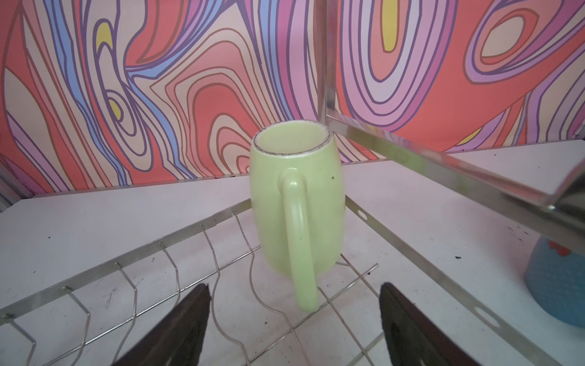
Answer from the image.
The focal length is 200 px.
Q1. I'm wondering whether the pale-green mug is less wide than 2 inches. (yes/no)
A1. No.

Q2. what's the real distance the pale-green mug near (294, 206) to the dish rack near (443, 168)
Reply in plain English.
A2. A straight line from the pale-green mug to the dish rack would be 3.3 inches long.

